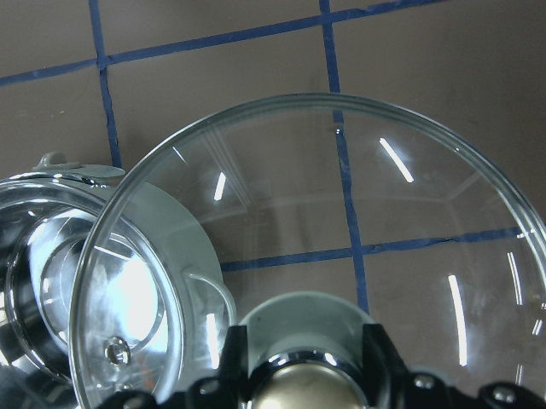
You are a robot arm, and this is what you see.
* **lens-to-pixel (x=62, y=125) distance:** 17.2 inches
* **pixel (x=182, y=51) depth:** 16.4 inches
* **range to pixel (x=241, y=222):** 16.6 inches
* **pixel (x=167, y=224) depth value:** 12.6 inches
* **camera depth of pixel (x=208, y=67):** 16.3 inches
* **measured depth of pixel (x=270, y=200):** 16.4 inches
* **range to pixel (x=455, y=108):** 15.4 inches
